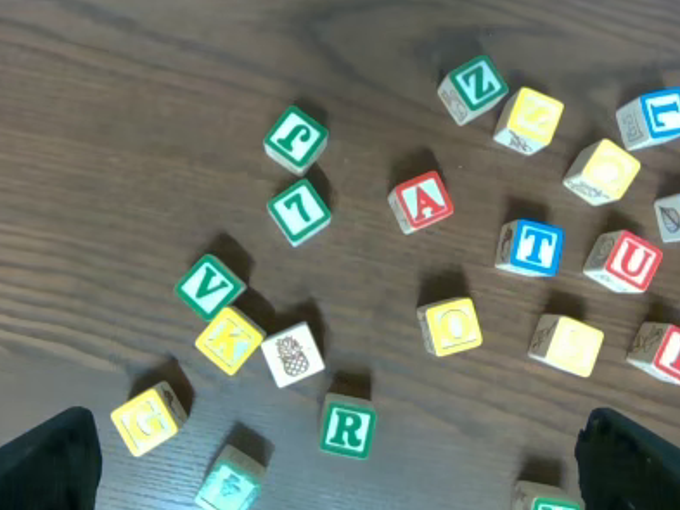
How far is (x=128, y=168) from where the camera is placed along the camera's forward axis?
37.1cm

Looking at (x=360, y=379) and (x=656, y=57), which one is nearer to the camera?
(x=360, y=379)

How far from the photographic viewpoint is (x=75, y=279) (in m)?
0.36

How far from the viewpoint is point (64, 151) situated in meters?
0.37

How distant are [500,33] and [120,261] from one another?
0.30m

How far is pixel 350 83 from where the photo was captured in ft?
1.26

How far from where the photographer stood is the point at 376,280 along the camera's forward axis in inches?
14.78

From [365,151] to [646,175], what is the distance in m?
0.20

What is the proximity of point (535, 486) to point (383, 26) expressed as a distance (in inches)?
12.70

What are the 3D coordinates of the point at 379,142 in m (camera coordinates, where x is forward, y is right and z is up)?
(0.382, 0.027, 0.077)

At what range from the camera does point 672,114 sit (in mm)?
364

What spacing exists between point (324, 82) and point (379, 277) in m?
0.14

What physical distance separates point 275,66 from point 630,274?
0.881ft

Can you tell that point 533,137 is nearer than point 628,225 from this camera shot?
Yes

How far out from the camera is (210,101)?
37.7cm

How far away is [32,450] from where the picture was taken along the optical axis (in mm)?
78

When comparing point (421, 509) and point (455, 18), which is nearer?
point (421, 509)

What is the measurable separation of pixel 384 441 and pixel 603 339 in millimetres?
162

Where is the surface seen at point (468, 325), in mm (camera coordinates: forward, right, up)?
(346, 78, -43)

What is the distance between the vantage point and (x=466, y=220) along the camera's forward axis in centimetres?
38.2

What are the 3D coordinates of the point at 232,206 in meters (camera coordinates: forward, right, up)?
(0.373, -0.071, 0.032)
